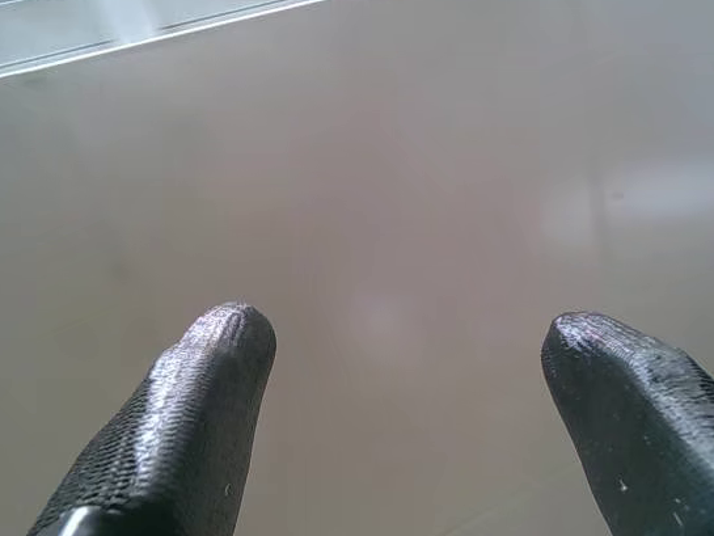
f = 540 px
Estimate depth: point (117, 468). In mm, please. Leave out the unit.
59

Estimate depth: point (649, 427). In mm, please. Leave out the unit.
65

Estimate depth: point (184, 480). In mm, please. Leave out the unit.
61

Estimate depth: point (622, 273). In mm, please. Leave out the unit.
267

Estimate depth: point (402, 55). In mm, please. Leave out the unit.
200

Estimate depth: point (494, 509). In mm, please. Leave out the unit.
282

